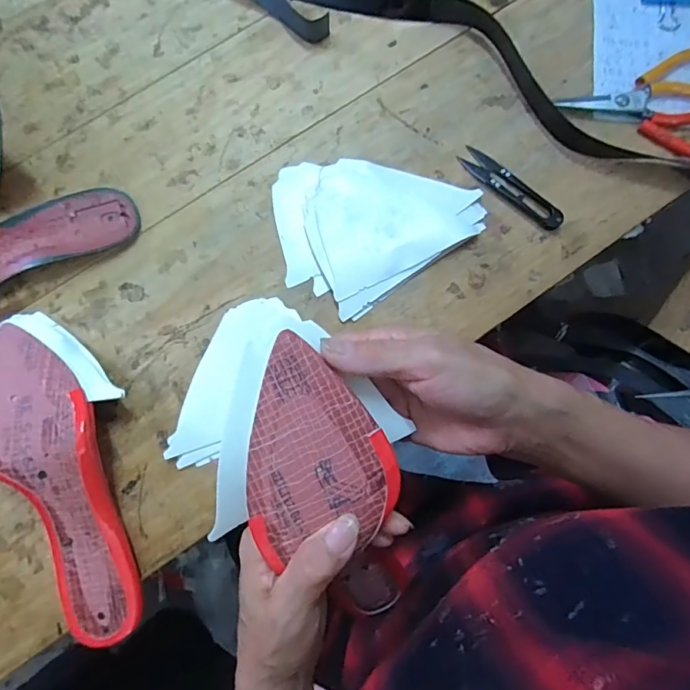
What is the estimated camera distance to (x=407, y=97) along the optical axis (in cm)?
42.7

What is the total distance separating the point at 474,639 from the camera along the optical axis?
8.36 inches

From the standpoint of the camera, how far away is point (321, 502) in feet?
0.864

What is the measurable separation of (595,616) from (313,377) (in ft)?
0.554

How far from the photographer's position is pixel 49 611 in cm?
36.0

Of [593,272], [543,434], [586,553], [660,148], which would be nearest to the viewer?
[586,553]

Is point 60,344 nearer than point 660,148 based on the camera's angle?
Yes

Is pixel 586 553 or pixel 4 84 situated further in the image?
pixel 4 84

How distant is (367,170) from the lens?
403mm

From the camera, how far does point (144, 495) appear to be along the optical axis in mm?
373

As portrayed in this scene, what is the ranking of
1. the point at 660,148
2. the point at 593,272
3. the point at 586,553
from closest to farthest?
the point at 586,553 → the point at 660,148 → the point at 593,272

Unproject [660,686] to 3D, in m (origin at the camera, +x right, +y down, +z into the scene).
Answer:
(0.106, 0.114, 0.164)

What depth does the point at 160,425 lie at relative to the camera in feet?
1.253

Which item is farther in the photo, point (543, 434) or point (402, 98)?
point (402, 98)

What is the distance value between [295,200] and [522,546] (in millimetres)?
307

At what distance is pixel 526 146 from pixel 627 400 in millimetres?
342

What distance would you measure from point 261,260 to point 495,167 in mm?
222

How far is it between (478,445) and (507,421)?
0.024m

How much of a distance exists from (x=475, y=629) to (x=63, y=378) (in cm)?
31.3

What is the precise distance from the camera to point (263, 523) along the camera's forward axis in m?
0.263

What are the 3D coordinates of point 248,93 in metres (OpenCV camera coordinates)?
(-0.089, -0.233, 0.426)

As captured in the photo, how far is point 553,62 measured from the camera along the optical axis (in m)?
0.437

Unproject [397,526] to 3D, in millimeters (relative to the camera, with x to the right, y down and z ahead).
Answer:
(30, 105, 280)
